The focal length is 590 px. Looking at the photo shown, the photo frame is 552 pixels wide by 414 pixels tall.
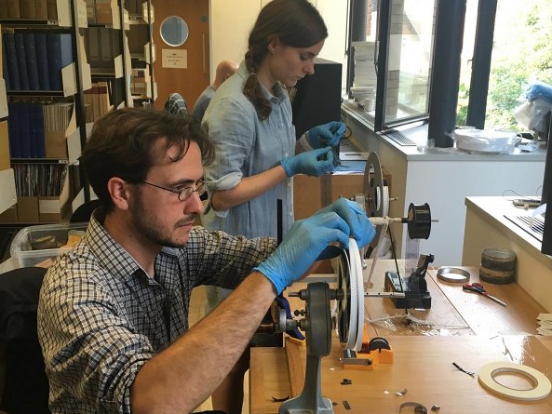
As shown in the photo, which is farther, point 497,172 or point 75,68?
point 75,68

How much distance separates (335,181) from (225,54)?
3.54 meters

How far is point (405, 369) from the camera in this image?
4.34 feet

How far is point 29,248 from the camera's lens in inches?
96.1

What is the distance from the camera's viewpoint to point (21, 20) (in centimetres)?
308

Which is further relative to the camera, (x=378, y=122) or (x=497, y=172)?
(x=378, y=122)

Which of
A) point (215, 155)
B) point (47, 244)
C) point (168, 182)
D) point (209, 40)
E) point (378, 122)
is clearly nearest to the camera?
point (168, 182)

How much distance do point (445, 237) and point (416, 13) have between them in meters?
1.62

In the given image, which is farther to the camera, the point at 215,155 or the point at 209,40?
the point at 209,40

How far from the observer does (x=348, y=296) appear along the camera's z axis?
3.45ft

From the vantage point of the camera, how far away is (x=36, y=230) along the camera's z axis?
249cm

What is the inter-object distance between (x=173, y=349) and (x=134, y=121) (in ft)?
1.57

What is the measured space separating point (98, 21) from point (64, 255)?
340cm

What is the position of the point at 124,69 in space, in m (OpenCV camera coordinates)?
(-1.12, -1.02, 4.36)

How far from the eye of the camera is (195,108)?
9.55 ft

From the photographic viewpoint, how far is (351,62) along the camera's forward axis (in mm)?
5418

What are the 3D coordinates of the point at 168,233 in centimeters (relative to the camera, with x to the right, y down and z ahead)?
(-22, 5, 120)

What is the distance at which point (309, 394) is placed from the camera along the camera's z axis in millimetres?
1160

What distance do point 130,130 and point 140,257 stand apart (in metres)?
0.27

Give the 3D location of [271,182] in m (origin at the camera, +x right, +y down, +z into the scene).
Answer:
(-0.01, -0.08, 1.88)

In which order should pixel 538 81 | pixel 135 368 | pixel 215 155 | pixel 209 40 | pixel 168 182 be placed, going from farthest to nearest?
pixel 209 40, pixel 538 81, pixel 215 155, pixel 168 182, pixel 135 368

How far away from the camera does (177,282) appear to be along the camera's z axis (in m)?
1.39

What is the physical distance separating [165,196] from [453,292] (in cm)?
104
